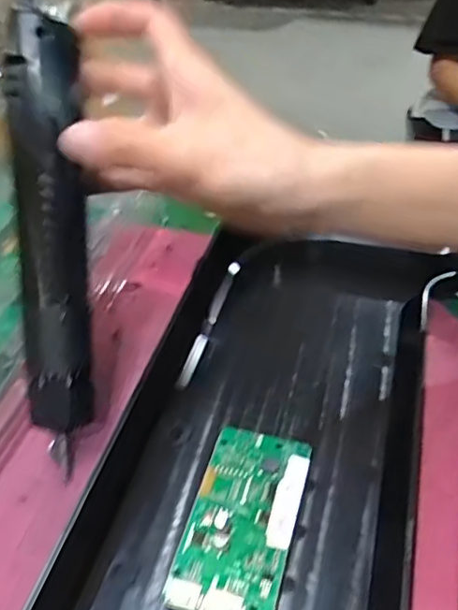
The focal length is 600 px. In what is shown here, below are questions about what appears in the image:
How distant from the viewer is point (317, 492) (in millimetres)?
293

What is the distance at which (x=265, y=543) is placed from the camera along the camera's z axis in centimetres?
26.4

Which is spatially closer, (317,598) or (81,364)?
(317,598)

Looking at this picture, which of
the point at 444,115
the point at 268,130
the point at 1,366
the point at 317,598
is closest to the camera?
the point at 317,598

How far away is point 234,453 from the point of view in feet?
0.997

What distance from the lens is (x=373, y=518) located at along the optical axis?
0.281m

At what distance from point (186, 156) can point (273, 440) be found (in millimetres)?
147

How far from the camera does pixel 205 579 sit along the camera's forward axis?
0.829 ft

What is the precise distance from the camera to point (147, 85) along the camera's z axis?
309 mm

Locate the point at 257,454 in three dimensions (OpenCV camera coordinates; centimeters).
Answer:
(1.4, 7.7, 30.3)

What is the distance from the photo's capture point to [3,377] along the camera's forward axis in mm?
320

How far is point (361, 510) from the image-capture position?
0.285 meters

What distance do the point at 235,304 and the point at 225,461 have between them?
12.3 centimetres

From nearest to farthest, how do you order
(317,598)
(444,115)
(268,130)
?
(317,598), (268,130), (444,115)

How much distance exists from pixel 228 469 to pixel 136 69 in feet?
0.687

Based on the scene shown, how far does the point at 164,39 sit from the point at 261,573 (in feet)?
0.823

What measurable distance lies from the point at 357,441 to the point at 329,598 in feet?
0.281

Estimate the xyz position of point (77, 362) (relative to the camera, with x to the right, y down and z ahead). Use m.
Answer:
(-0.076, 0.029, 0.297)

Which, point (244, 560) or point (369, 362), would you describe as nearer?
point (244, 560)

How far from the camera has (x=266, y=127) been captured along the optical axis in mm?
280

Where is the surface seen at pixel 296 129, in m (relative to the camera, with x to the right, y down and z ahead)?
(0.033, -0.085, 0.293)

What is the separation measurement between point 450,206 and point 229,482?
17.4cm

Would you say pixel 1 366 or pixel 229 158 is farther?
pixel 1 366
